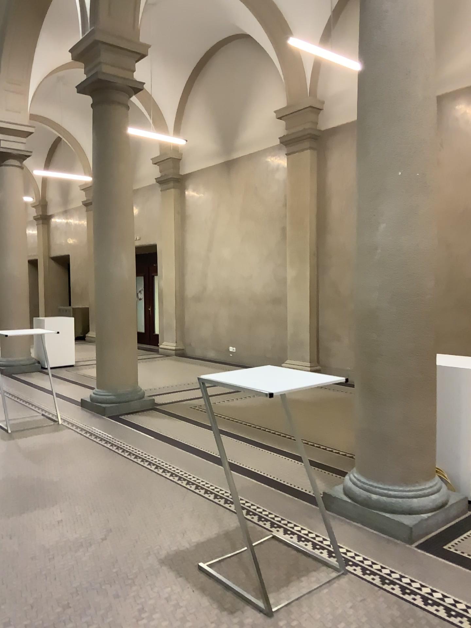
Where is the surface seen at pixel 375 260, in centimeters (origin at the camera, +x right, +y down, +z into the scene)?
(93, -31, 345)

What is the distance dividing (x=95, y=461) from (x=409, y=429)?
279 cm

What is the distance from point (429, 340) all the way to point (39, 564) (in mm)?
2770

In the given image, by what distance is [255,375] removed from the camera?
296 cm

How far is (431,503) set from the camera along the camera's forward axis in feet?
11.1

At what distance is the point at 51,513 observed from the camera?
369cm

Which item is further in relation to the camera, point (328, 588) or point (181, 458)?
point (181, 458)

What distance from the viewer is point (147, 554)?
312 centimetres

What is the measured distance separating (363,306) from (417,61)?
1.61 m

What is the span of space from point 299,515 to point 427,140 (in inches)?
105

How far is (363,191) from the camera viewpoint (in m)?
3.55

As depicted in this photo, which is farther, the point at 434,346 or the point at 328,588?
the point at 434,346

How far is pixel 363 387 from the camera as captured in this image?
362 cm

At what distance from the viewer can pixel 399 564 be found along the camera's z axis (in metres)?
2.98

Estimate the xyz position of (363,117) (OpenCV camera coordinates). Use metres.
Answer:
(0.86, -1.27, 3.52)

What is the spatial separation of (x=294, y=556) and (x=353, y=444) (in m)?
1.00

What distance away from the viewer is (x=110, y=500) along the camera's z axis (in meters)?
3.89

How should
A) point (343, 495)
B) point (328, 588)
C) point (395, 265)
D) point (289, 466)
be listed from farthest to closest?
point (289, 466), point (343, 495), point (395, 265), point (328, 588)

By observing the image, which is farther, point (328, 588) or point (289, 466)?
point (289, 466)

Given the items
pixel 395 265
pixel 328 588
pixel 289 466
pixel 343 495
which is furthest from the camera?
pixel 289 466

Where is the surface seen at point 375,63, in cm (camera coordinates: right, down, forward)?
(93, -161, 345)

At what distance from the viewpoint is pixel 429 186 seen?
3430 mm

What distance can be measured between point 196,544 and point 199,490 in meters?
0.85
